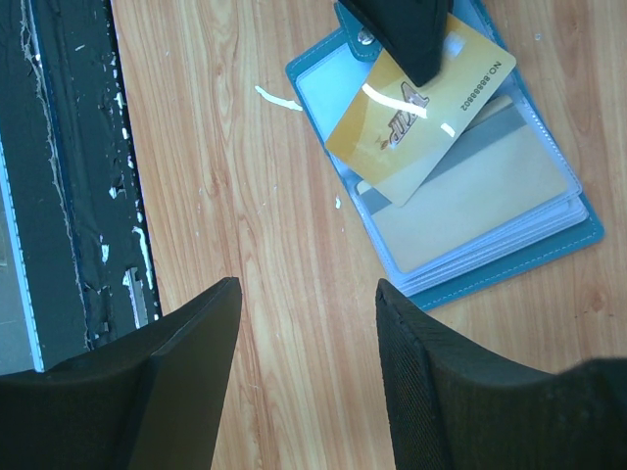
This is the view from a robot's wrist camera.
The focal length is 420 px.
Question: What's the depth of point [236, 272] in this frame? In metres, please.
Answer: 0.270

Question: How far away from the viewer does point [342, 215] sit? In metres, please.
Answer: 0.243

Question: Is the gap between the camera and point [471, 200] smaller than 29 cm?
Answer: yes

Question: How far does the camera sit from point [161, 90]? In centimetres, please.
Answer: 27.7

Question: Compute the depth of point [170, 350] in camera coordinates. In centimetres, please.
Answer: 8.4

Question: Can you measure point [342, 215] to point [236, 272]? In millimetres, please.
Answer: 79

